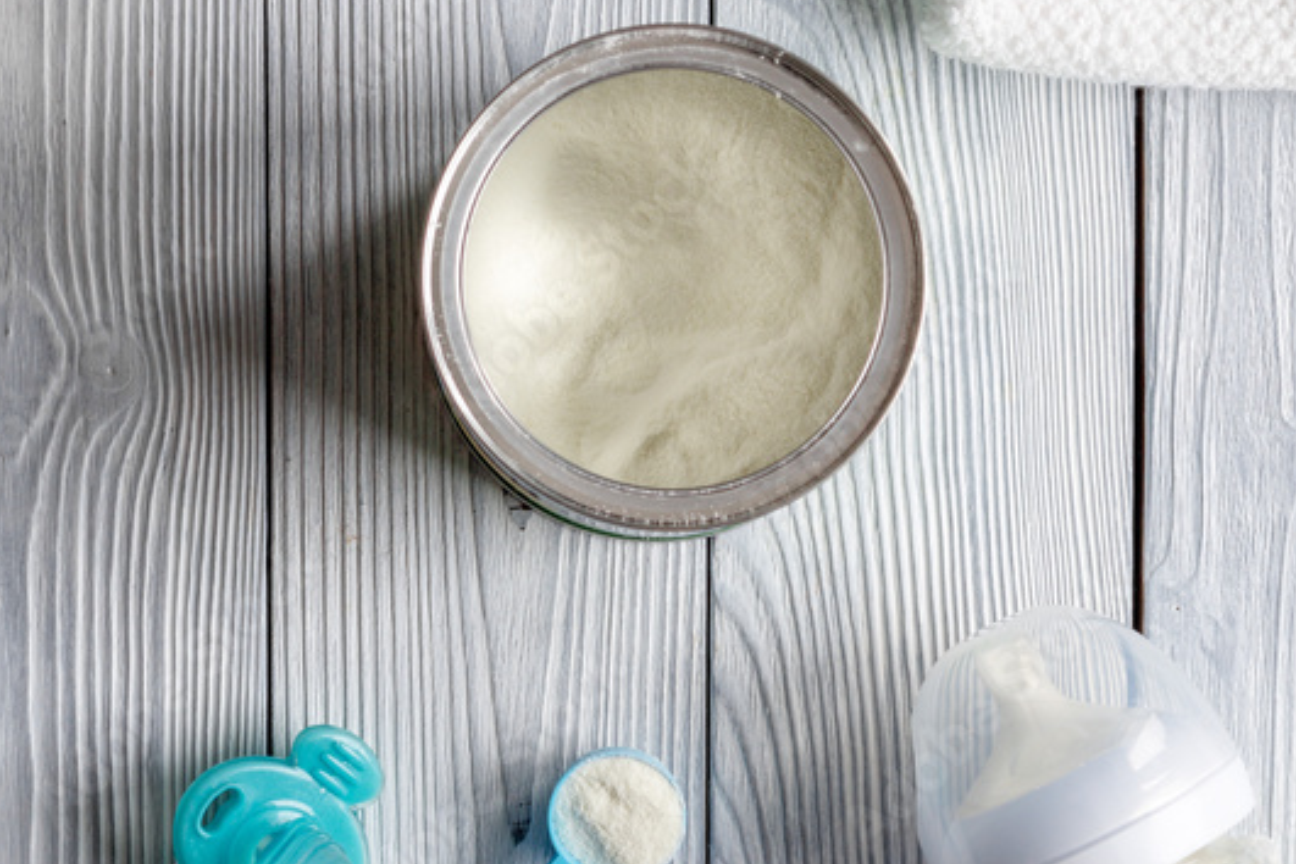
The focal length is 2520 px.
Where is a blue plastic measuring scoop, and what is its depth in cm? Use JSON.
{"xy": [586, 848], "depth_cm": 53.3}
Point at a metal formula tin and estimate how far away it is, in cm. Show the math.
Pixel: (601, 489)
Edge pixels: (577, 523), (757, 45)
Size in the image = √((757 − 577)² + (523 − 45)²) = 511 px
Real size ≈ 9.8 cm
Depth = focal length × real size / size in the image = 2520 × 9.8 / 511 = 48.3 cm
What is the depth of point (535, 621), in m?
0.545
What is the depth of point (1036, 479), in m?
0.554
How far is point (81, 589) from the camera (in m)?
0.538
